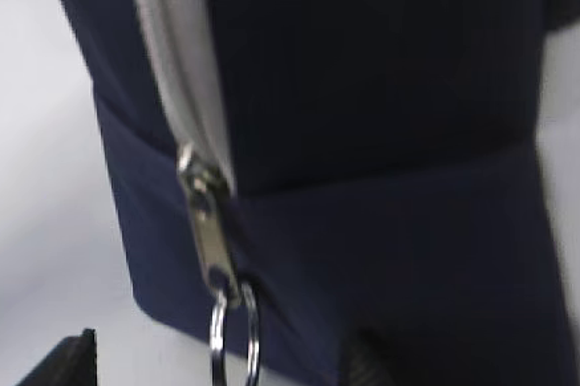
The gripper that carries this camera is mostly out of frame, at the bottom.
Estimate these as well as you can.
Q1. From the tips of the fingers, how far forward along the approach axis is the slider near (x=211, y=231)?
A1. 0.7 inches.

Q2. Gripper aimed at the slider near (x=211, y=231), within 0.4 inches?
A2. No.

